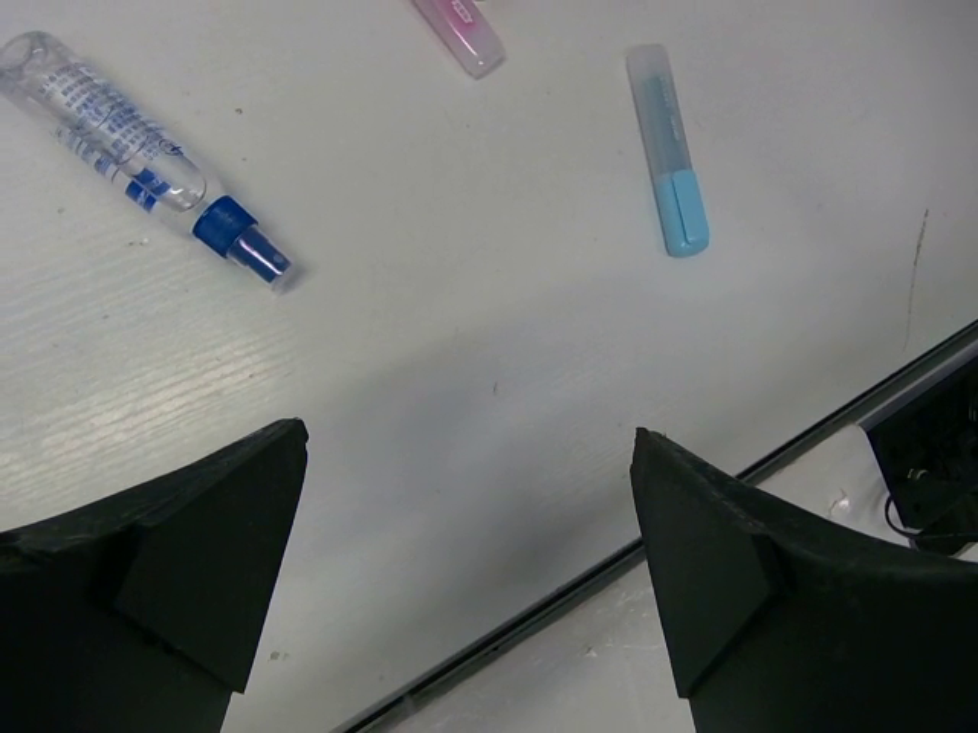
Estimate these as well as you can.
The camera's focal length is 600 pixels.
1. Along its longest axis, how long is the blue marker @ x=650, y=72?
12.3 cm
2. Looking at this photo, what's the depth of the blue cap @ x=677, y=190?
33.0 cm
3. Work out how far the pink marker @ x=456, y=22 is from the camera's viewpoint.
29.7 cm
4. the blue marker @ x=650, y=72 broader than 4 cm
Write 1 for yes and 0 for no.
0
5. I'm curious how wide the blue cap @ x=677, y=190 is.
2.3 cm
